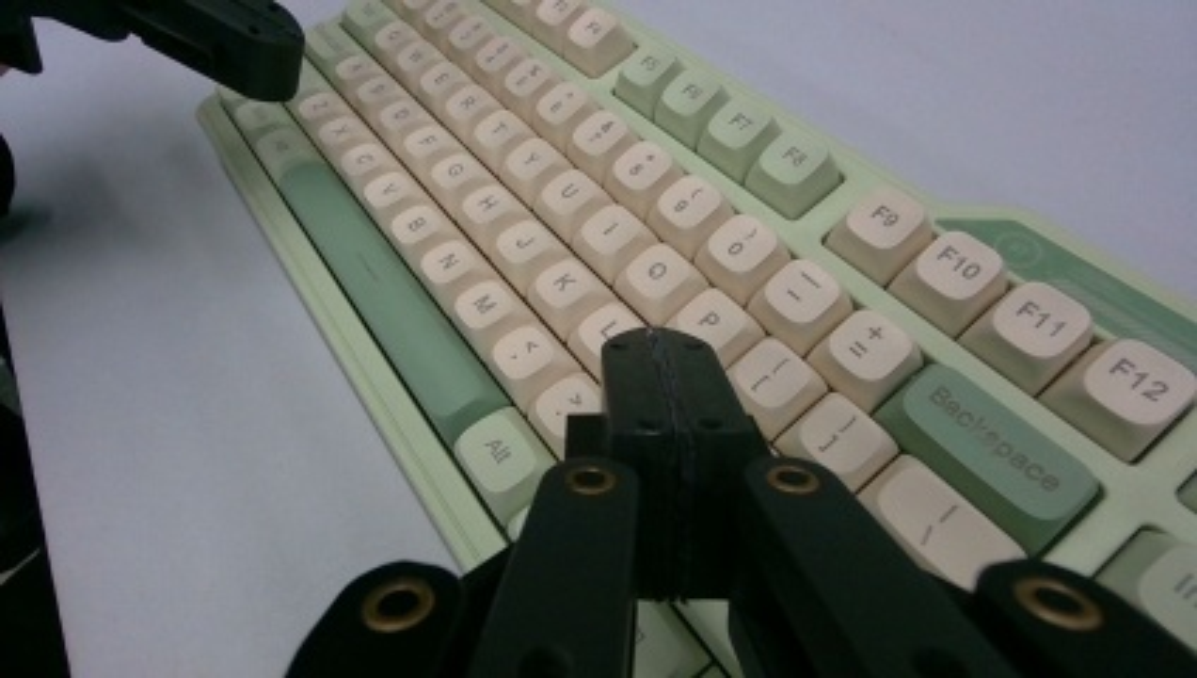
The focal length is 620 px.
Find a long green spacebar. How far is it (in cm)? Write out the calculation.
Pixel: (450, 385)
Edge pixels: (358, 315), (413, 274)
Apparent span = √((413 - 358)² + (315 - 274)²) = 69 px
True span ≈ 1.8 cm
Distance = focal length · true span / apparent span = 620 · 1.8 / 69 = 16.2 cm
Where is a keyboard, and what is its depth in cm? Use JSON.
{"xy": [526, 190], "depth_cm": 17.7}
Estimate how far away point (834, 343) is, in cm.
13.1
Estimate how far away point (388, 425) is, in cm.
15.2
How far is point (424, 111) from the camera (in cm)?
20.5
